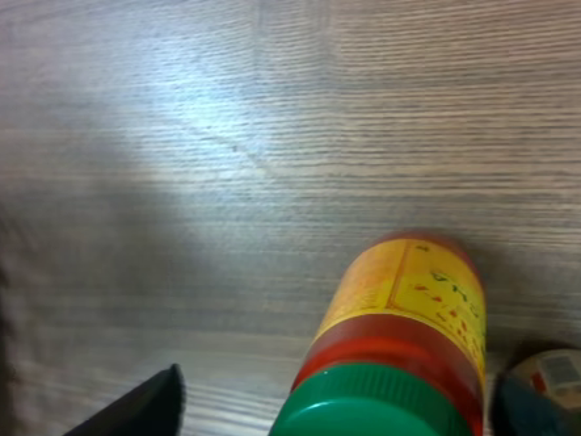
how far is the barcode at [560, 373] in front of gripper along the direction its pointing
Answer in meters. 0.070 m
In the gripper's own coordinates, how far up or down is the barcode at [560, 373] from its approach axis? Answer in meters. 0.059 m down
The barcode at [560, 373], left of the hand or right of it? right
